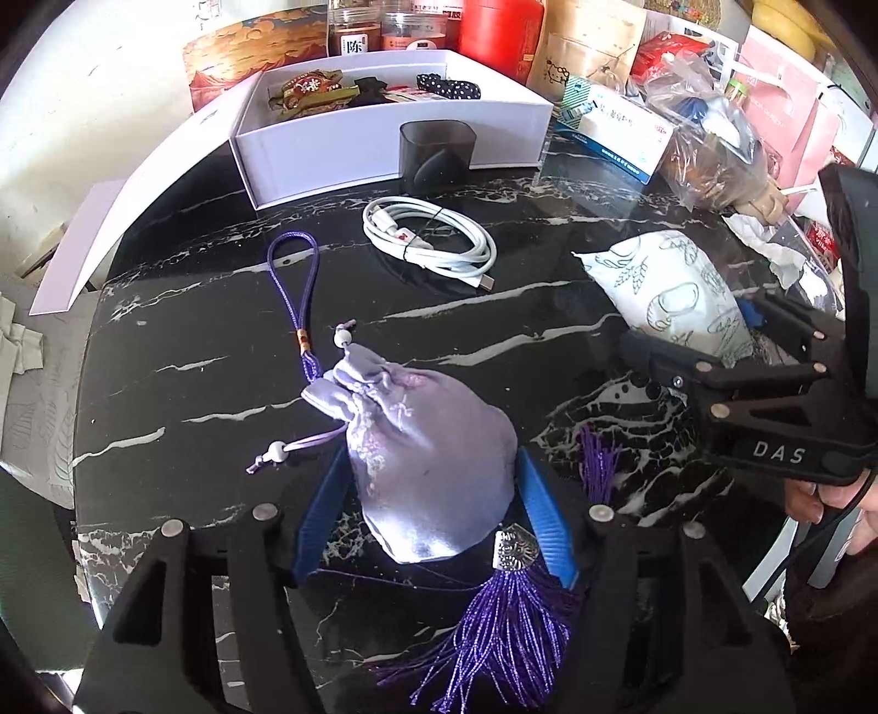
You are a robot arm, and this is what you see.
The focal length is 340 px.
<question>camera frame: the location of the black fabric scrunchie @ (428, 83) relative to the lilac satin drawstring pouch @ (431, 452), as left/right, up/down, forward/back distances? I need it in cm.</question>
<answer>Left by 0.6 centimetres, up by 33.5 centimetres, forward by 19.7 centimetres</answer>
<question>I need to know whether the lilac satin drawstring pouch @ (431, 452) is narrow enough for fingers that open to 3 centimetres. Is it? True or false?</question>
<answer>False</answer>
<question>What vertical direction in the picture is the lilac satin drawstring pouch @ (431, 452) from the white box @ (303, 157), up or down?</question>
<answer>Down</answer>
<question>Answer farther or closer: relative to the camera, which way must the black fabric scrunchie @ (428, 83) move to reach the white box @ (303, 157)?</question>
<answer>Closer</answer>
